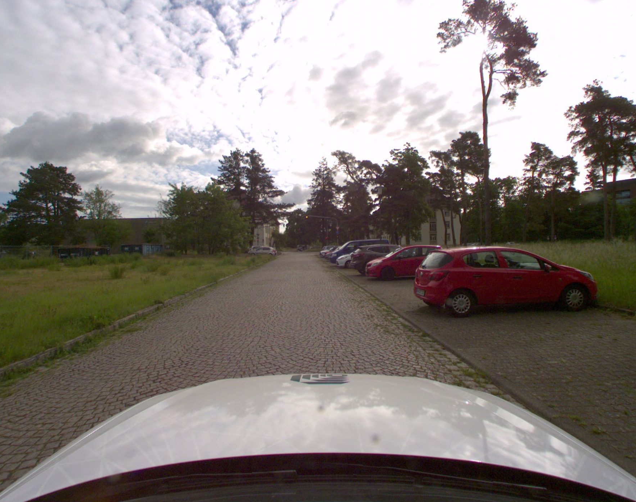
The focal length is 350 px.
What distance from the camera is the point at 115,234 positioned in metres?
71.4

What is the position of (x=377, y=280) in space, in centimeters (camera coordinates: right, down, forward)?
(255, 127, 1511)

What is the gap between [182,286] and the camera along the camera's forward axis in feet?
42.0

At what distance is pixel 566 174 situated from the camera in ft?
210

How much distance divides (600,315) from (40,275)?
25937 millimetres

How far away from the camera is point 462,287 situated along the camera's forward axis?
25.3ft

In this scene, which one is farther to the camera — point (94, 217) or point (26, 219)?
point (94, 217)

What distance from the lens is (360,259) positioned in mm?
17734

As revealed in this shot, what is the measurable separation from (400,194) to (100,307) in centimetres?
4682

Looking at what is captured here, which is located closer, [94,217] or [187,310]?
[187,310]

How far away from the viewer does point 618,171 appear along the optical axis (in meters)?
45.0

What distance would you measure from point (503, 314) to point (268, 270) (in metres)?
17.3

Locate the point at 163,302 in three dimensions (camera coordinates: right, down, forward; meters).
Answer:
(-4.31, 1.42, 9.73)

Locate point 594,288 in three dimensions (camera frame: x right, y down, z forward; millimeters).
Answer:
(6030, 799, 7678)

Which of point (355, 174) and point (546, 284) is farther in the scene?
point (355, 174)

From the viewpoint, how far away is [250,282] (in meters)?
15.0

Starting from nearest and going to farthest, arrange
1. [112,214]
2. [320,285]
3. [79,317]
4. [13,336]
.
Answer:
[13,336] < [79,317] < [320,285] < [112,214]

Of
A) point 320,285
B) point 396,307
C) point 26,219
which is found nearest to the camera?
point 396,307

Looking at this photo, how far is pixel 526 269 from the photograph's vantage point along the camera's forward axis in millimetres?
7587

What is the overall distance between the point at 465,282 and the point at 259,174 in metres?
62.9

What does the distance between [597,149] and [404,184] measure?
2542 cm

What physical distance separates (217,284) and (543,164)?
78420 millimetres

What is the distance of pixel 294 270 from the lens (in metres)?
21.7
